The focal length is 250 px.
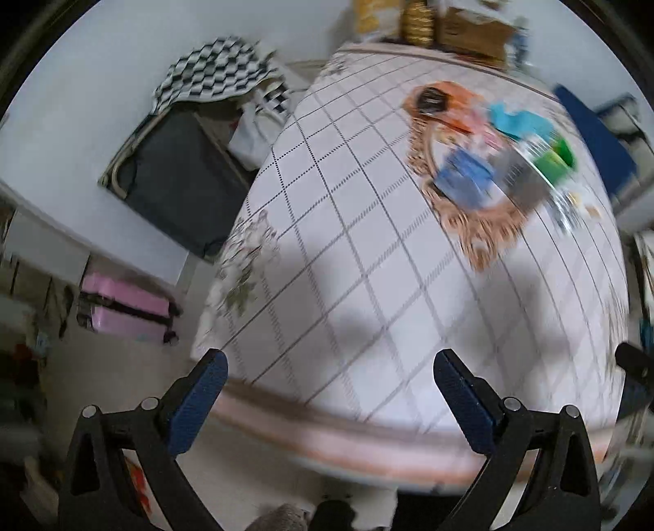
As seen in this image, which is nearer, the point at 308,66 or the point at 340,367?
the point at 340,367

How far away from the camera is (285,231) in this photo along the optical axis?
30.4 cm

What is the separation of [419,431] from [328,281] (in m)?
0.190

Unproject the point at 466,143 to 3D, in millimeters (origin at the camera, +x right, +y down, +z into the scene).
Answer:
(217, -213, 312)

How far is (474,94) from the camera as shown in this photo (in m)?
0.287

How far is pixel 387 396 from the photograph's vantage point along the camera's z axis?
228 millimetres

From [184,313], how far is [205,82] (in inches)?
39.82

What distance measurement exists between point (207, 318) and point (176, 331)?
0.980 meters

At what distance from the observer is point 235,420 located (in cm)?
23.8

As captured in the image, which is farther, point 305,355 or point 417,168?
point 417,168

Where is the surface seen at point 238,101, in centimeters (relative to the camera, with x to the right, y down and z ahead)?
(-35.2, -68.3, 74.7)

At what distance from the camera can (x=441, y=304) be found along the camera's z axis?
0.813 feet

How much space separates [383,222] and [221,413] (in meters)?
0.297

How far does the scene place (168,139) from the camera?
0.623 m

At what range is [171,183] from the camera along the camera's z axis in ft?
2.386

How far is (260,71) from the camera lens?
0.666 meters

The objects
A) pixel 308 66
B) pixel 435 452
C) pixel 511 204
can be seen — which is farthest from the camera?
pixel 308 66
